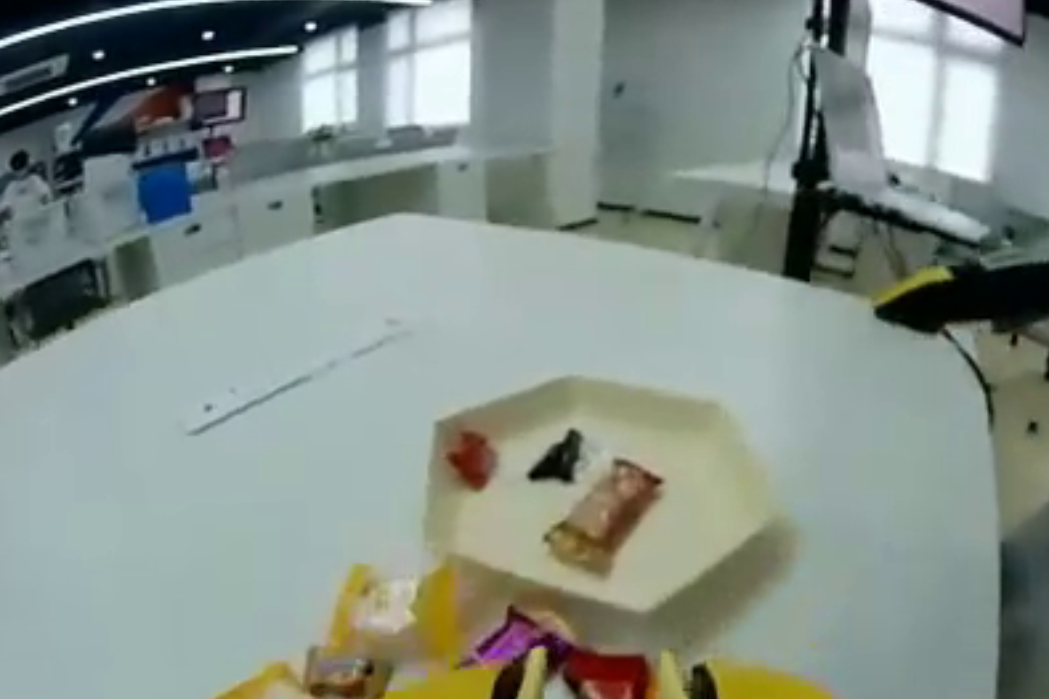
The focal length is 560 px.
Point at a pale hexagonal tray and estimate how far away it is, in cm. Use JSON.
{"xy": [710, 508], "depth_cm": 33.5}
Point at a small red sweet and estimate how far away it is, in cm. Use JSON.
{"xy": [468, 455], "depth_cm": 34.3}
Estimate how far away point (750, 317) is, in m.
0.641
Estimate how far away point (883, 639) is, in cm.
24.9
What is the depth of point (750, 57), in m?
3.729
